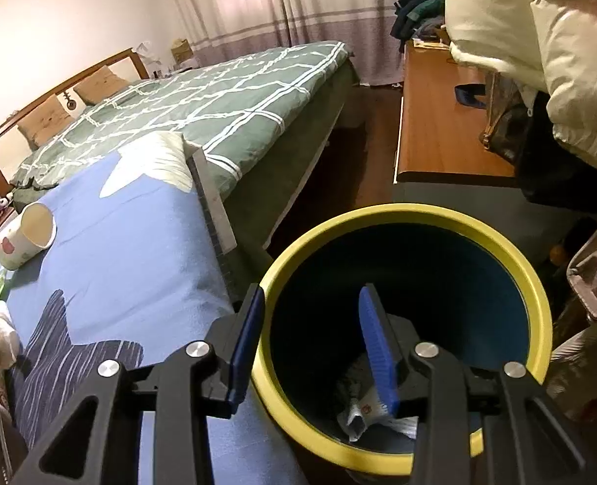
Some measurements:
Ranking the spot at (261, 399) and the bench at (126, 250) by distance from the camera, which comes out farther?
the bench at (126, 250)
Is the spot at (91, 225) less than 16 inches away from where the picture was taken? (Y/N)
Y
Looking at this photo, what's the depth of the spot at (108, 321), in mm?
approximately 192 millimeters
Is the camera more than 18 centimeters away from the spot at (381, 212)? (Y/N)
Y
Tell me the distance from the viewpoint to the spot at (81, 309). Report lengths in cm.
approximately 20 centimeters
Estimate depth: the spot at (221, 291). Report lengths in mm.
approximately 229 millimeters
